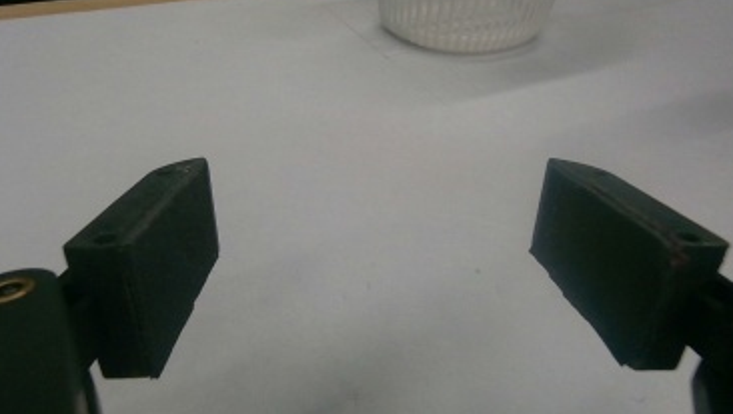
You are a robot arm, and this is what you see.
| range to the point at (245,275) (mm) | 154 |
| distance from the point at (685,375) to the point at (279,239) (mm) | 141 |
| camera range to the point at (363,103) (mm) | 245 |
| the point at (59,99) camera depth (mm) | 226 |
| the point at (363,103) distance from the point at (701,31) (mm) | 304 |
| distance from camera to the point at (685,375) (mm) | 134 |
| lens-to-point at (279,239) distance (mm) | 167 |
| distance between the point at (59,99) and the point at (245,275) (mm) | 164 |
